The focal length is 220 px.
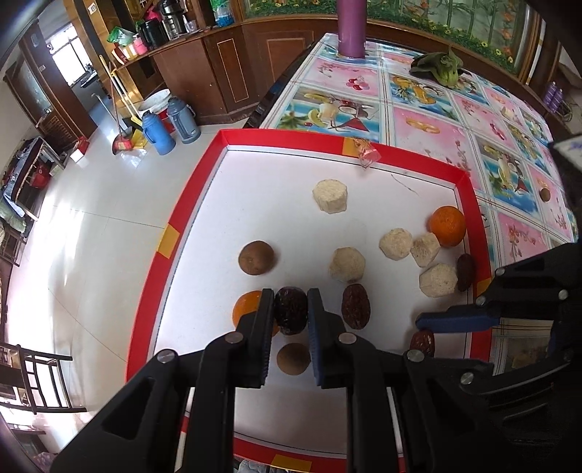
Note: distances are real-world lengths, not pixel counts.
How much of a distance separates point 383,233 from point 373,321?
0.235 feet

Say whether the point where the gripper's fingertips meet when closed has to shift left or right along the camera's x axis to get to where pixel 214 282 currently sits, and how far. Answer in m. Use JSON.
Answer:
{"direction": "left", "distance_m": 0.058}

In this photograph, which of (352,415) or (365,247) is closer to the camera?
(352,415)

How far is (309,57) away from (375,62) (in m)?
0.15

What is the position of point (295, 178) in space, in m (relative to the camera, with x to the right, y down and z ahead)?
(0.006, -0.057, 0.202)

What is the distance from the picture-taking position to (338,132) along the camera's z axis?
241 millimetres

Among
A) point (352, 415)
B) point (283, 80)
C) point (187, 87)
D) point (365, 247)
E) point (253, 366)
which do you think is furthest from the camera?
point (187, 87)

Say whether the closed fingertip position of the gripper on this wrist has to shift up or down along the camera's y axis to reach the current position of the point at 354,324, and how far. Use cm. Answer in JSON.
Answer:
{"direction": "down", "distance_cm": 2.0}

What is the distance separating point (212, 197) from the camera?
0.658 ft

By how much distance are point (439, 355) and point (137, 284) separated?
126.6 centimetres

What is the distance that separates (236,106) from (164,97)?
0.57 m

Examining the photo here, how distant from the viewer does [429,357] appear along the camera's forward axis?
6.1 centimetres

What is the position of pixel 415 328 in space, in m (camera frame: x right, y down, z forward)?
(0.094, 0.066, 0.138)

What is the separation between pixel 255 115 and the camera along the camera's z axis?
27.4 cm

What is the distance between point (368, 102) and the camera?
0.893ft

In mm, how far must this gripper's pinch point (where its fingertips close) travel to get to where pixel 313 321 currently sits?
40

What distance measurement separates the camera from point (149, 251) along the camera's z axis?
1.05 m

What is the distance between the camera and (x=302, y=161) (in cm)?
21.1

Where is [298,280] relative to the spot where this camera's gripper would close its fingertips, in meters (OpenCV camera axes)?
(0.007, -0.005, 0.031)

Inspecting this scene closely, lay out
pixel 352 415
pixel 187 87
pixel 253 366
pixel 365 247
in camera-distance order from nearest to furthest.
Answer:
pixel 352 415
pixel 253 366
pixel 365 247
pixel 187 87

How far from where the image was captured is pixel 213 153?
20.2 centimetres

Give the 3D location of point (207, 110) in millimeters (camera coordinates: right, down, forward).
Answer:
(-582, -926, 1325)

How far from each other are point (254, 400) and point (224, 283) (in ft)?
0.30

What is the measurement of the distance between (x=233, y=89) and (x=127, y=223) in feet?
3.64

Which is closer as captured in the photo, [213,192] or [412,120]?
[213,192]

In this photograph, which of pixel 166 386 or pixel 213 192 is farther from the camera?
pixel 213 192

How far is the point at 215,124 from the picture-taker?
4.726ft
